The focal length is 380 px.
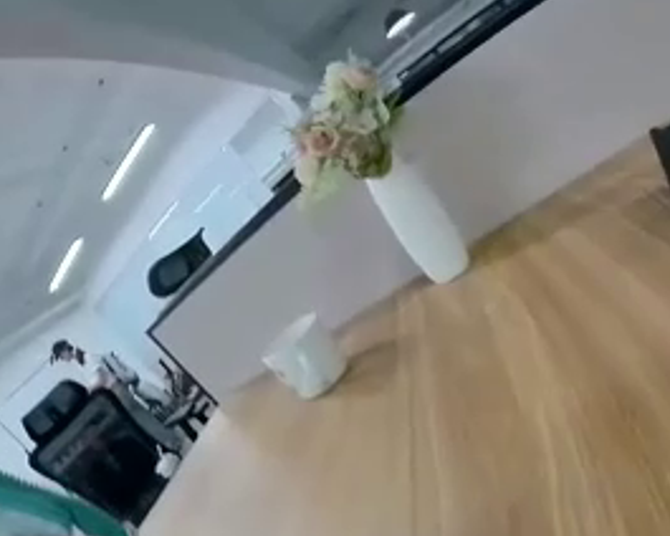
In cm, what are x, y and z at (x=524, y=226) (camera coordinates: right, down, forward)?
(27.1, -6.7, 56.0)

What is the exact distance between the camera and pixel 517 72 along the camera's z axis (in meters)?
0.546

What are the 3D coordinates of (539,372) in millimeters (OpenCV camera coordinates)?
(168, 75, 296)

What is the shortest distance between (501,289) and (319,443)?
276 mm

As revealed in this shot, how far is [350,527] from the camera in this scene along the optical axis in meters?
0.257

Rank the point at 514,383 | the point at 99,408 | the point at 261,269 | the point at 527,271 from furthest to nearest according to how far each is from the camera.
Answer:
the point at 99,408 > the point at 261,269 > the point at 527,271 > the point at 514,383

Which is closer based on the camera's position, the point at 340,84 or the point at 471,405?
the point at 471,405

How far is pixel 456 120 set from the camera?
0.581 meters

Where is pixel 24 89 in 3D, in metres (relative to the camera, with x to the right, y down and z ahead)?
(-2.544, -1.779, 2.642)

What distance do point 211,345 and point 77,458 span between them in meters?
1.102

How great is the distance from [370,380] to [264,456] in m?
0.172

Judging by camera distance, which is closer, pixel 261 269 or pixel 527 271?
pixel 527 271

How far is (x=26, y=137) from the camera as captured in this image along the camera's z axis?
119.30 inches

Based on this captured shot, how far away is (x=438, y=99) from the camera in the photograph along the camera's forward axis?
22.69 inches

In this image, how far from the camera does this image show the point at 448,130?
58.7 cm

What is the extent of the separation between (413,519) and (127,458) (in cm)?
158.2

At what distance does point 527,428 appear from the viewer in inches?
9.94

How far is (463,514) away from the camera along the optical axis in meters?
0.216

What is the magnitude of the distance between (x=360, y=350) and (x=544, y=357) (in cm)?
29.3

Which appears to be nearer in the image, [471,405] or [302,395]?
[471,405]

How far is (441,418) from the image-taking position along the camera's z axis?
0.320m

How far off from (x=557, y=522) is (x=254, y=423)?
48.3 cm

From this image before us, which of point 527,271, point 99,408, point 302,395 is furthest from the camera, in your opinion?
point 99,408
